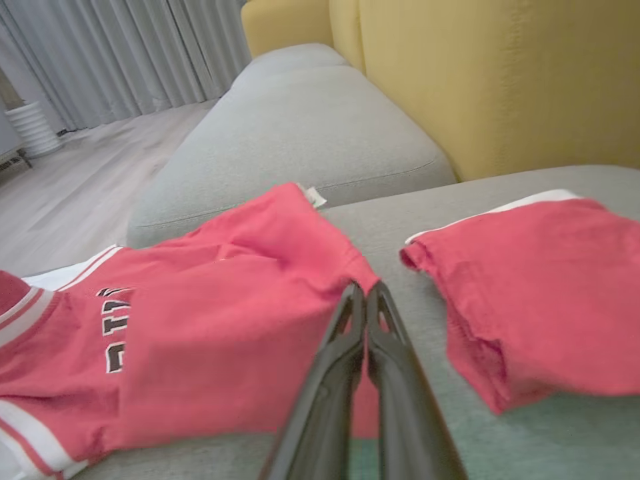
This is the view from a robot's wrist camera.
The picture puts the garment at (x=216, y=347) at a depth of 15.6 cm.
From the lens, the surface at (x=527, y=43) is about 38.4 cm away.
The surface at (x=74, y=382) is at a depth of 20.5 cm.
